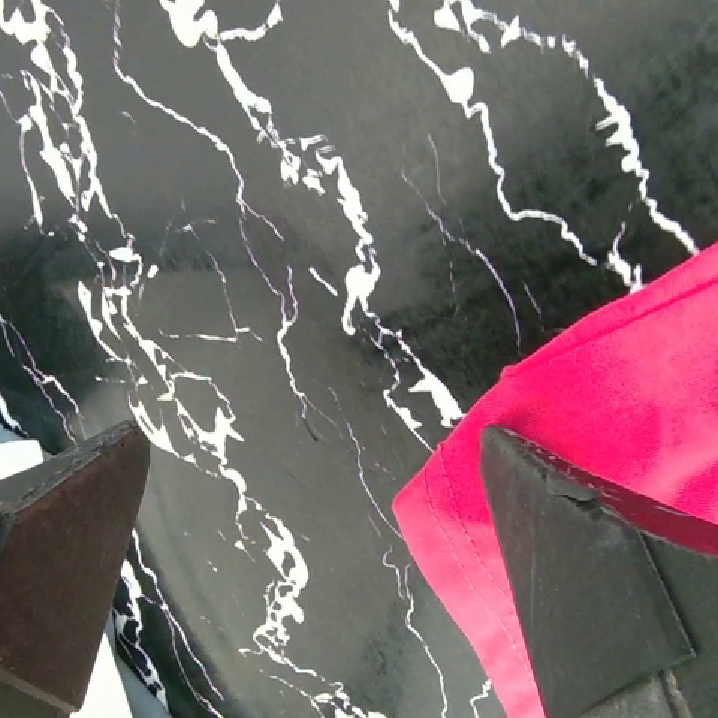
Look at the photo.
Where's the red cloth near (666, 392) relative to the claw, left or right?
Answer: Right
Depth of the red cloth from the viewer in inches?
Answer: About 4.8 inches
